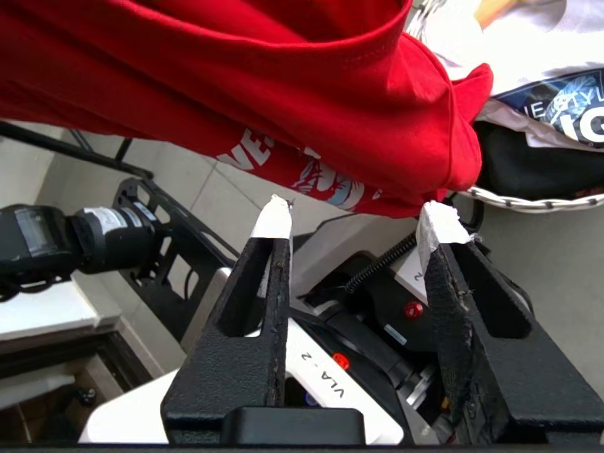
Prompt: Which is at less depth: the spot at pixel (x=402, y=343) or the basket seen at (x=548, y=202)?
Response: basket seen at (x=548, y=202)

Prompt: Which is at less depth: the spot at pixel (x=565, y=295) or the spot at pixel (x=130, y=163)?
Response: spot at pixel (x=565, y=295)

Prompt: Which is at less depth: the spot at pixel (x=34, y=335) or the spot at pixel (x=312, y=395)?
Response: spot at pixel (x=312, y=395)

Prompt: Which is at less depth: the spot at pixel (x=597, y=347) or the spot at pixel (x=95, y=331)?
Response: spot at pixel (x=597, y=347)

